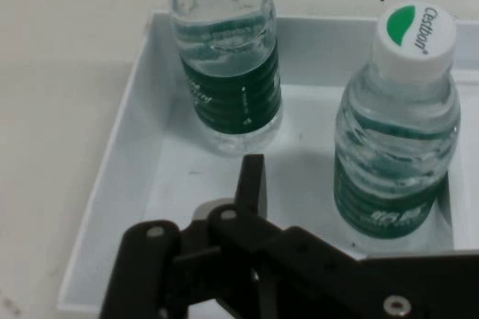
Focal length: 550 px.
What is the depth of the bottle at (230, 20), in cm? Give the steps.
True size ≈ 5.7 cm
Edge pixels: (173, 27), (275, 16)
Apparent size = sqrt((275 - 173)^2 + (27 - 16)^2) = 103 px
Depth = focal length * true size / apparent size = 550 * 5.7 / 103 = 30.4 cm
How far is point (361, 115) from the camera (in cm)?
24.8
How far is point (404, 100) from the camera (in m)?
0.232
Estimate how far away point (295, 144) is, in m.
0.399
